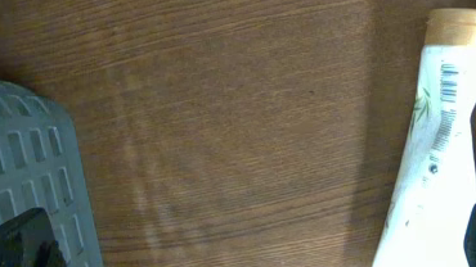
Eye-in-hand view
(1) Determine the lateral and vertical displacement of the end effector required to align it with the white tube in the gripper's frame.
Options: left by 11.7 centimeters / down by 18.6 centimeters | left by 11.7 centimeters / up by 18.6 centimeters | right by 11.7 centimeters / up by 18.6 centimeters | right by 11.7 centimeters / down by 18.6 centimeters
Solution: right by 11.7 centimeters / down by 18.6 centimeters
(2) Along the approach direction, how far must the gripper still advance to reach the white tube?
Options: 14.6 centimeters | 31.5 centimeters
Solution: 14.6 centimeters
